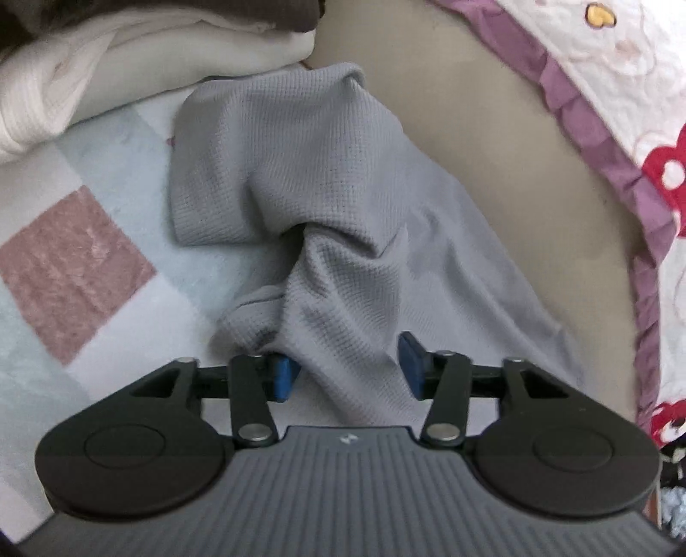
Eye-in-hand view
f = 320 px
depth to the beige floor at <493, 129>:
12 inches
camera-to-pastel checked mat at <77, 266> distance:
4 inches
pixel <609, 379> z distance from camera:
16 inches
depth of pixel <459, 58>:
10 inches
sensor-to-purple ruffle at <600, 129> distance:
9 inches
